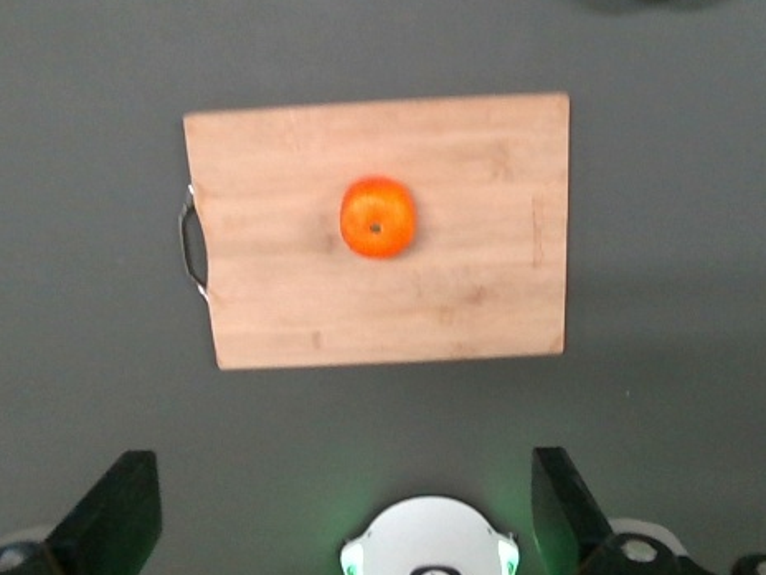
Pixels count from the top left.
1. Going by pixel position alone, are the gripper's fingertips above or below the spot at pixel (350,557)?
above
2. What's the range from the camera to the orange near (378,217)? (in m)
0.514 metres
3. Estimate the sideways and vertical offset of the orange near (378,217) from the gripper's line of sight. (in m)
0.002 metres to the right / 0.056 metres up
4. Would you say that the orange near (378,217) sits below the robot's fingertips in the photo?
no
